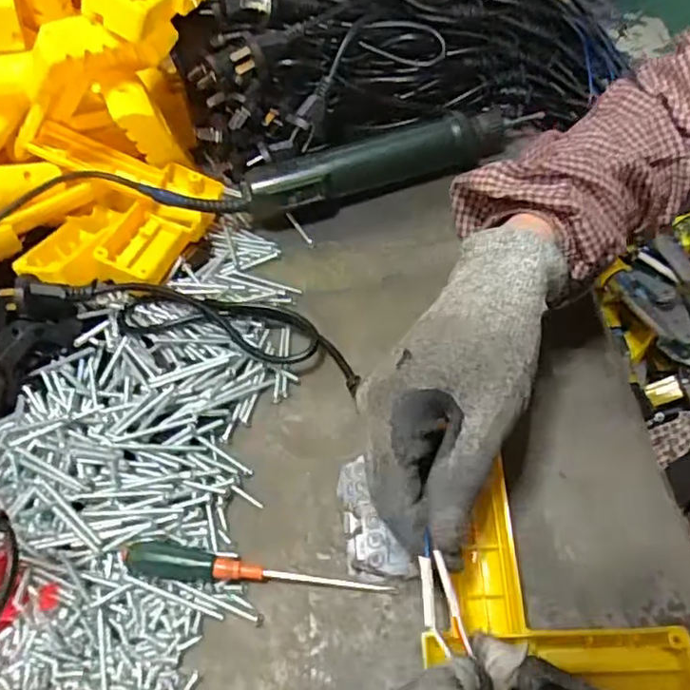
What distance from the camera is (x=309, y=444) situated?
0.387m

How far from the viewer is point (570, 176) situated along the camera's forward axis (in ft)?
0.977

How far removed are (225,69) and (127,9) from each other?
3.62 inches

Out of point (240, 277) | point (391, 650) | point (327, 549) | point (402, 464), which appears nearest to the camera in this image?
point (402, 464)

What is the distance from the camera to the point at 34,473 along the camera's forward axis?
37.3 centimetres

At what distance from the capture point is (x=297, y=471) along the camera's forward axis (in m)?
0.378

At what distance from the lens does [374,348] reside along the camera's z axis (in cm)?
42.3

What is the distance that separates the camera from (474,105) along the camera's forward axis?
0.519 meters

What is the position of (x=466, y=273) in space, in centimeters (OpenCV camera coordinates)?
(5.9, -3.5, 29.4)

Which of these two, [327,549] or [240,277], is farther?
[240,277]

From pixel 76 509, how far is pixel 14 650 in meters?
0.072

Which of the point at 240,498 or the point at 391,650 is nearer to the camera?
the point at 391,650

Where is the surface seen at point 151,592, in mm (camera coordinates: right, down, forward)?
(-103, 132, 340)

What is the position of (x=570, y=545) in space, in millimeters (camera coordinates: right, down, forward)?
(120, 106, 329)

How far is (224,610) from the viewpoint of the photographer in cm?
33.6

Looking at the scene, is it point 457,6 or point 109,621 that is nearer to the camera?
point 109,621

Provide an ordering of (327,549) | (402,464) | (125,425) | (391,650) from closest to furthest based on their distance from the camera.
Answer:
1. (402,464)
2. (391,650)
3. (327,549)
4. (125,425)

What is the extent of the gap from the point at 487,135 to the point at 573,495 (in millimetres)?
288

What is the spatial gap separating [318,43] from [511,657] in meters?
0.445

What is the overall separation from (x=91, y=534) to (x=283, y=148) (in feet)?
1.076

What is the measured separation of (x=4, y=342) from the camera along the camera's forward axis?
0.417 metres

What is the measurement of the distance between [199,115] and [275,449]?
337 mm

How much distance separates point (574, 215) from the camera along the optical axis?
0.292m
